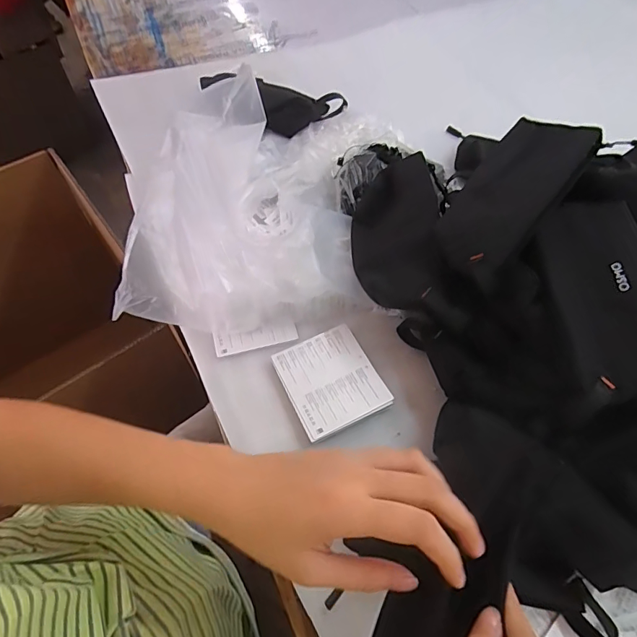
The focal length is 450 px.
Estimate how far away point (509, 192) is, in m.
0.412
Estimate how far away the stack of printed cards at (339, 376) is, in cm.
45.8
